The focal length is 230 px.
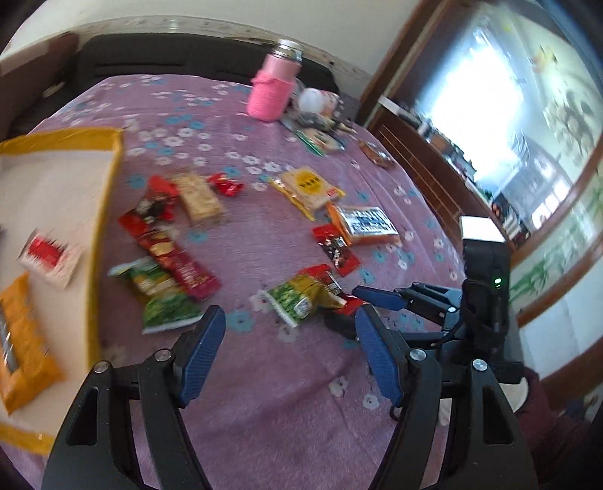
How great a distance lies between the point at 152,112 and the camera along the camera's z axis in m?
0.319

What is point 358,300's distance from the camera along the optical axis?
217 mm

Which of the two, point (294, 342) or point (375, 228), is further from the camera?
point (375, 228)

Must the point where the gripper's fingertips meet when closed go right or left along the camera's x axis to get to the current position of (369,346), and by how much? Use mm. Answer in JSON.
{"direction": "right", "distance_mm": 33}

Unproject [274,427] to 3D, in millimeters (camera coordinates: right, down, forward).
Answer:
(-11, 129, 130)

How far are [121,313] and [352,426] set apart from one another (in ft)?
0.681

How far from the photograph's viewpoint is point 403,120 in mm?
1098

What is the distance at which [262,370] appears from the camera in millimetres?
158

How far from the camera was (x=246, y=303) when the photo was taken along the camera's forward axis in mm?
189

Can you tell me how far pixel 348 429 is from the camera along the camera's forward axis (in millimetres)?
145

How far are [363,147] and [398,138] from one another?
0.843 metres

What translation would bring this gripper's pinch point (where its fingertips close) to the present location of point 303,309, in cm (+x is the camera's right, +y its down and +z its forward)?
(1.0, 1.2, 4.2)

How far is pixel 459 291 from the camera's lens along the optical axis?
0.613 ft

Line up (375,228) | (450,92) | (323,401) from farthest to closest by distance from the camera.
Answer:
(450,92)
(375,228)
(323,401)

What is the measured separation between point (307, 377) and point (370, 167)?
0.455 meters

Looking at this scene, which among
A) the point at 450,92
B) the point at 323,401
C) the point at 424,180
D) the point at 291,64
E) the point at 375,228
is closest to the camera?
the point at 323,401

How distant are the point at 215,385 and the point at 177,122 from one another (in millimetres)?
352

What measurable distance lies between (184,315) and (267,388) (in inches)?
3.19

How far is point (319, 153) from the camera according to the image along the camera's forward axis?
0.420 metres

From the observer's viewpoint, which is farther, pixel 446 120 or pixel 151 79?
pixel 446 120

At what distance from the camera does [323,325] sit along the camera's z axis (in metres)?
0.204

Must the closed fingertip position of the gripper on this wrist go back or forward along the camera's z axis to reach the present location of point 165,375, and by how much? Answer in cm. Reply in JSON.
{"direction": "back", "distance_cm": 6.8}

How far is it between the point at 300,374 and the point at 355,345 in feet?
0.213

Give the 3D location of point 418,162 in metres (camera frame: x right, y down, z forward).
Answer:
(0.665, -0.440, 1.019)

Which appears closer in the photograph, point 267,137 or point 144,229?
point 144,229

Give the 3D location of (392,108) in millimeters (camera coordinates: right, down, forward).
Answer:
(614, -828, 1111)

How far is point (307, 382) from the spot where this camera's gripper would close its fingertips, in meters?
0.081
